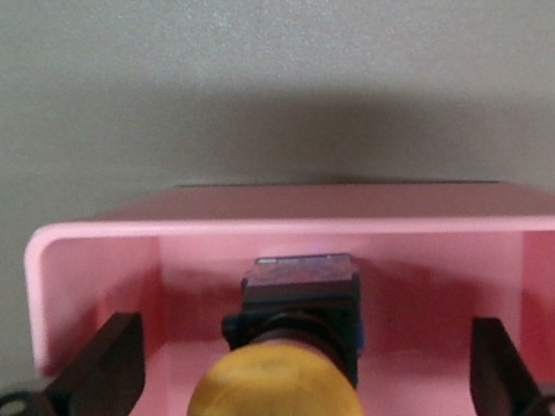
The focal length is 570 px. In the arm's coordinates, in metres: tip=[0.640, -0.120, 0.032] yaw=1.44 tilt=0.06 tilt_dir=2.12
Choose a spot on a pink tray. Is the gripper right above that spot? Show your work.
Pink tray: pixel (346, 228)
Going straight down, the gripper lands at: (312, 331)
Offset right in the picture ≈ 0.009 m
Offset up in the picture ≈ 0.040 m
Picture right, in the arm's axes = (cos(yaw), sin(yaw)) = (cos(1.44), sin(1.44)) = (0.130, 0.991)
Picture up, in the arm's axes = (-sin(yaw), cos(yaw)) = (-0.991, 0.130)
Move = offset right · picture right + offset up · picture up = 0.009 · (0.130, 0.991) + 0.040 · (-0.991, 0.130) = (-0.038, 0.014) m
New position = tip + move = (0.640, -0.120) + (-0.038, 0.014) = (0.602, -0.106) m
Length of the move = √((-0.038)² + 0.014²) = 0.040 m
Lined up (within 0.02 m)? 0.040 ≥ 0.02, so no
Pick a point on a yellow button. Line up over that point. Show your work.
Yellow button: pixel (278, 409)
Going straight down, the gripper lands at: (312, 331)
Offset right in the picture ≈ -0.007 m
Offset up in the picture ≈ 0.005 m, ignoring height (the point only appears below the landing spot because of the viewpoint)
Picture right, in the arm's axes = (cos(yaw), sin(yaw)) = (cos(1.44), sin(1.44)) = (0.130, 0.991)
Picture up, in the arm's axes = (-sin(yaw), cos(yaw)) = (-0.991, 0.130)
Move = offset right · picture right + offset up · picture up = -0.007 · (0.130, 0.991) + 0.005 · (-0.991, 0.130) = (-0.006, -0.006) m
New position = tip + move = (0.640, -0.120) + (-0.006, -0.006) = (0.634, -0.126) m
Length of the move = √((-0.006)² + (-0.006)²) = 0.008 m
Lined up to begin with (within 0.02 m)? 0.008 < 0.02, so yes
